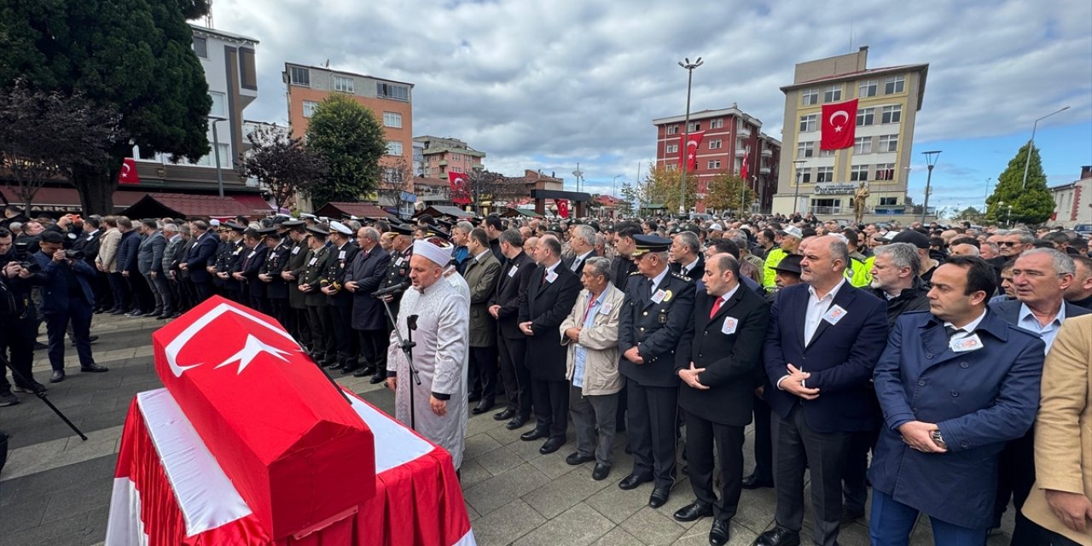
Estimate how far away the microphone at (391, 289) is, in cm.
331.8
